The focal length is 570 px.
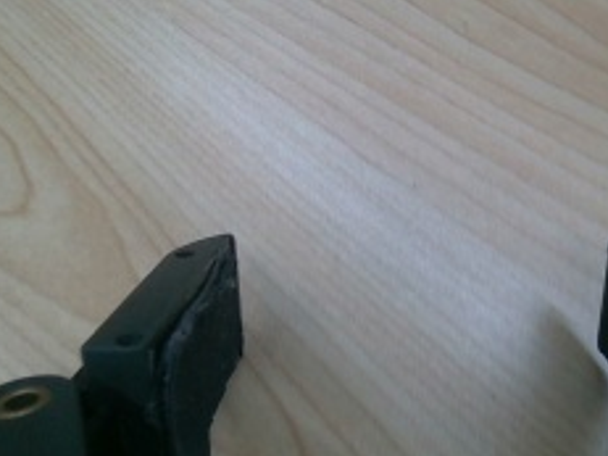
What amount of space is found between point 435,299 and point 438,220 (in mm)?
18

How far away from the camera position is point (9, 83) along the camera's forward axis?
14.1cm

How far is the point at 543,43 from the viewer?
0.452 feet

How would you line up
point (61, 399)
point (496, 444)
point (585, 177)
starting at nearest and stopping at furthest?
1. point (61, 399)
2. point (496, 444)
3. point (585, 177)

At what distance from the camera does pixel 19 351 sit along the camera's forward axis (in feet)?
0.372

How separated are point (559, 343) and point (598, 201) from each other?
34 mm

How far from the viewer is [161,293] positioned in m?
0.076

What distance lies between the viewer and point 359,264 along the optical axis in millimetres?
116

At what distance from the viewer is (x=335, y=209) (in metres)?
0.122

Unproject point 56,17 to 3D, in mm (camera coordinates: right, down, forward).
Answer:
(-60, -52, 149)

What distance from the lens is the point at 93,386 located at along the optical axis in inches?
2.62

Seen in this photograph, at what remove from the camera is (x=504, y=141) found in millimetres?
126

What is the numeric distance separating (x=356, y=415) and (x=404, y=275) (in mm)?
29

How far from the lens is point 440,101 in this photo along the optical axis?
0.432ft

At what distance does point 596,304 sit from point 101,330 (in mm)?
91

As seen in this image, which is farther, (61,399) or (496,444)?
(496,444)

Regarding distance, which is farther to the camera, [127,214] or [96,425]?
[127,214]

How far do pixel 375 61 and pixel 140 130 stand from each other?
0.057m

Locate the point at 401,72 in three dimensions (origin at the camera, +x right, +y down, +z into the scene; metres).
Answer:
(0.024, -0.037, 0.136)

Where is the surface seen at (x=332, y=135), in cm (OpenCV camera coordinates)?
(0.7, -2.1, 13.0)

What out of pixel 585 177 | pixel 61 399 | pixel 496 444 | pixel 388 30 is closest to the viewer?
pixel 61 399

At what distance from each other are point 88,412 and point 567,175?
0.104 meters
